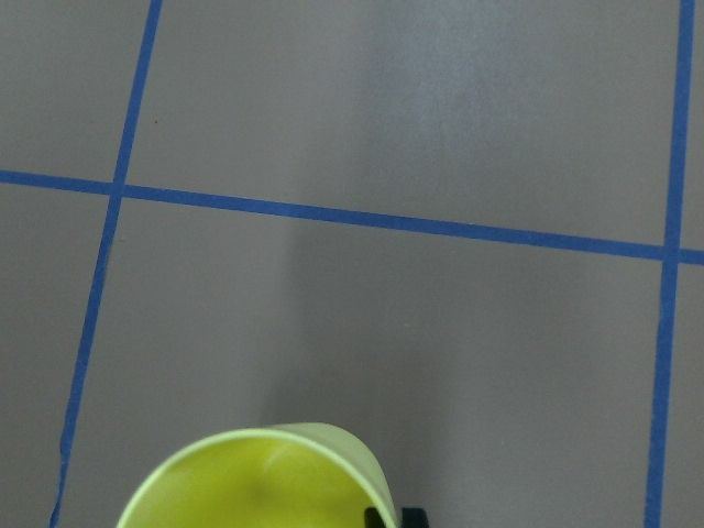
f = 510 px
the point at <484, 271> depth value ... 355 millimetres.
distance camera to the point at <275, 68> ... 390 millimetres.
the point at <147, 339> camera distance ... 375 millimetres.
measured distance the point at <619, 362> to the point at <147, 339> ... 332 millimetres.
